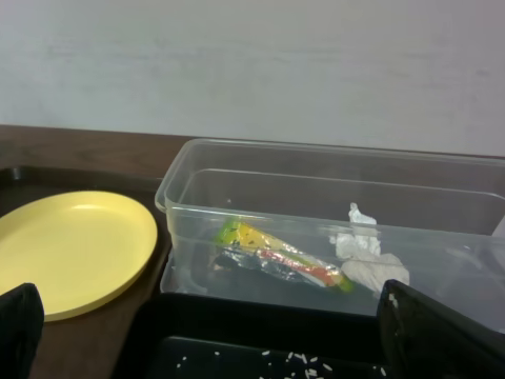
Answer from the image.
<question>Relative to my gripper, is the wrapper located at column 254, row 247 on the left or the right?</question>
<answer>Right</answer>
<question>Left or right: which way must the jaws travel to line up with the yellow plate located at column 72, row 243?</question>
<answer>Left</answer>
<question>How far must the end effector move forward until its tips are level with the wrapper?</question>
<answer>16 cm</answer>
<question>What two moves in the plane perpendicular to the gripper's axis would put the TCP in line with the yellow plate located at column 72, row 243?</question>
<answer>Left 14 cm / down 13 cm</answer>
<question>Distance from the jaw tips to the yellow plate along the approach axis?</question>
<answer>23 cm</answer>
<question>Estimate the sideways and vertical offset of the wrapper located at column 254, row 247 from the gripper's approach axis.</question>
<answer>Right 4 cm / down 9 cm</answer>
